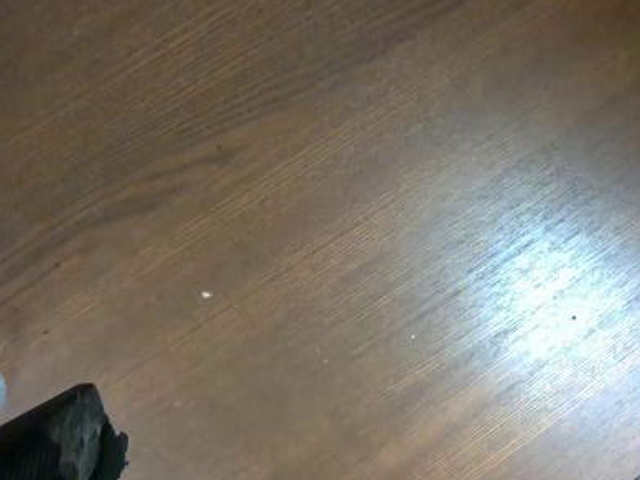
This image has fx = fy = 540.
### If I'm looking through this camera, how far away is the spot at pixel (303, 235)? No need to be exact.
Estimated at 32 cm.

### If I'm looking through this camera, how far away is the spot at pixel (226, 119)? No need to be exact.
Estimated at 30 cm.

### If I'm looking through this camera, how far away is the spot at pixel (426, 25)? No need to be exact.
Estimated at 30 cm.

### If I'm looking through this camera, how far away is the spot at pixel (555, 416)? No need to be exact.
Estimated at 38 cm.

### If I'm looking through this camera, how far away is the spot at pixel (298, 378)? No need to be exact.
Estimated at 35 cm.

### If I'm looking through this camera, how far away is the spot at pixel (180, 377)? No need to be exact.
Estimated at 34 cm.

